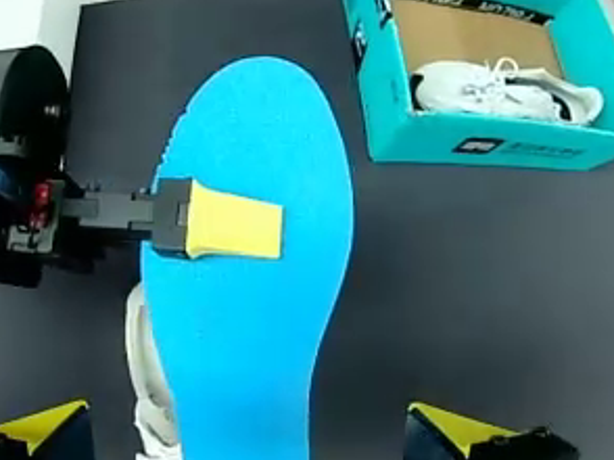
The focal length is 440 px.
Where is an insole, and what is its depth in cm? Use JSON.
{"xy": [241, 323], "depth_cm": 17.7}
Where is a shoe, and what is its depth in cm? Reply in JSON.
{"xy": [458, 86], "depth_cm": 49.4}
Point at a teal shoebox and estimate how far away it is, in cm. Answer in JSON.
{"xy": [537, 17], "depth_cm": 57.0}
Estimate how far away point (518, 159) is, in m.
0.53
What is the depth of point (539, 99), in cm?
45.8
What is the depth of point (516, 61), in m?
0.58
